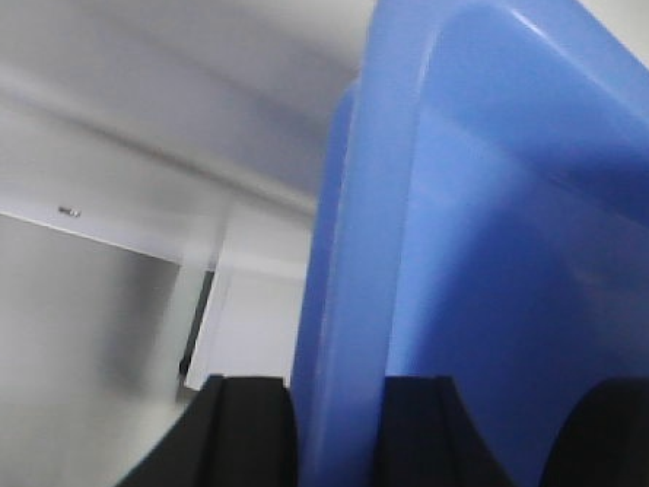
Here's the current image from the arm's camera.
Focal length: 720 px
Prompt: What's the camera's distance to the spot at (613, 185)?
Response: 0.216 m.

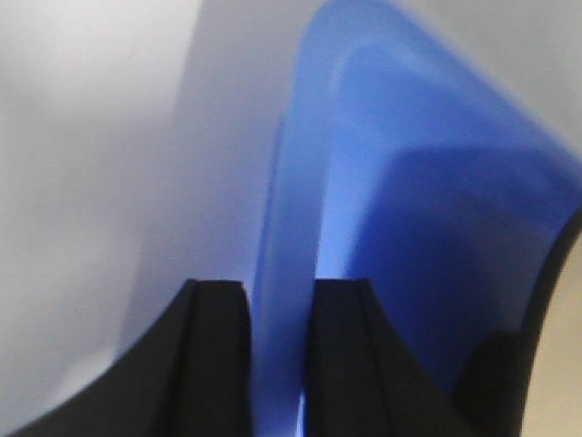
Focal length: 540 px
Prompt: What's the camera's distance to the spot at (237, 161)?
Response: 0.173 m.

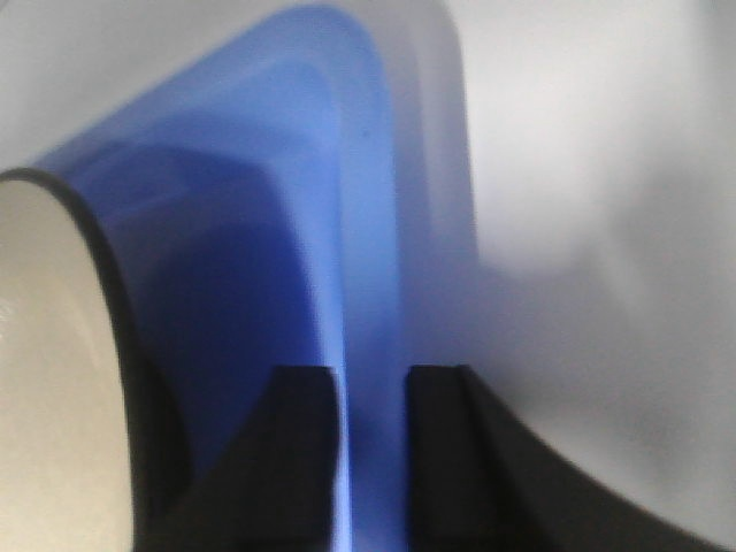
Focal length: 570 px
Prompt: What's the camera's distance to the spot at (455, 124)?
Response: 0.139 m.

